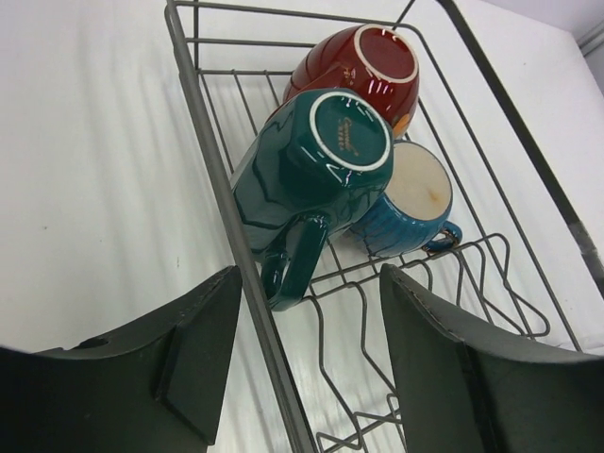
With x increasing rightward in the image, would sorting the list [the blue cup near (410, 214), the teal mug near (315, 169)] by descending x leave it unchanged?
yes
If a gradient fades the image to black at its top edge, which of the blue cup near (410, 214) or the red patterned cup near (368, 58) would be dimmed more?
the red patterned cup
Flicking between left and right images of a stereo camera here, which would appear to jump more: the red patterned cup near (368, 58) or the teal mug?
the teal mug
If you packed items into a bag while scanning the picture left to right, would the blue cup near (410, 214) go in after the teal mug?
yes
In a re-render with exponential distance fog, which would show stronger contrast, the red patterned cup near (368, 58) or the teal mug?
the teal mug
